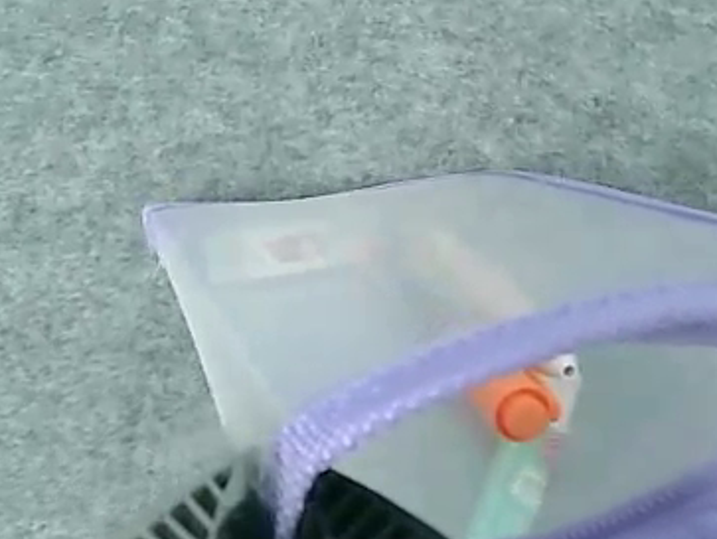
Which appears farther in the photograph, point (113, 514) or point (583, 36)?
point (583, 36)

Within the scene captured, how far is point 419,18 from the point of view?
13.45 inches

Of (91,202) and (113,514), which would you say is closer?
(113,514)

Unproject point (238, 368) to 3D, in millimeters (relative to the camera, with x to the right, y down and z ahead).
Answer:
(-40, 33, 291)

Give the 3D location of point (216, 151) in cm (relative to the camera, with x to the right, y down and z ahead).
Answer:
(-5.1, -4.3, 32.4)

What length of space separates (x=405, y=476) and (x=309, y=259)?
0.080 m

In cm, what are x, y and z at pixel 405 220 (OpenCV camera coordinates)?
(1.6, -1.7, 31.3)

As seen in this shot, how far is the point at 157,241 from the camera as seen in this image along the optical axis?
313 millimetres

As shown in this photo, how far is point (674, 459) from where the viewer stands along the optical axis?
30.2 cm

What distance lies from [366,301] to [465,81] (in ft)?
0.323

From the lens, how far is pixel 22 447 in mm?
293

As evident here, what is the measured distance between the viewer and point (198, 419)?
0.978 ft

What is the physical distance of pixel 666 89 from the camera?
1.112ft

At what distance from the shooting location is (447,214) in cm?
31.7

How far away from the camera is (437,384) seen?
124 millimetres

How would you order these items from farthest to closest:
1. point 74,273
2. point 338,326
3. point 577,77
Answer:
1. point 577,77
2. point 74,273
3. point 338,326

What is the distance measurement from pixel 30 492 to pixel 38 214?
9.7 cm

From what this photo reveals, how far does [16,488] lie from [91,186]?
108 millimetres

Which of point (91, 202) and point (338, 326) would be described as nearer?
point (338, 326)

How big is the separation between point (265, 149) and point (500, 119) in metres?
0.087

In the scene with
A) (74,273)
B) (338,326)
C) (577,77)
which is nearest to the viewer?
(338,326)

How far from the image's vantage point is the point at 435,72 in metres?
0.336

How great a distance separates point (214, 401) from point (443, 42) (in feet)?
0.516
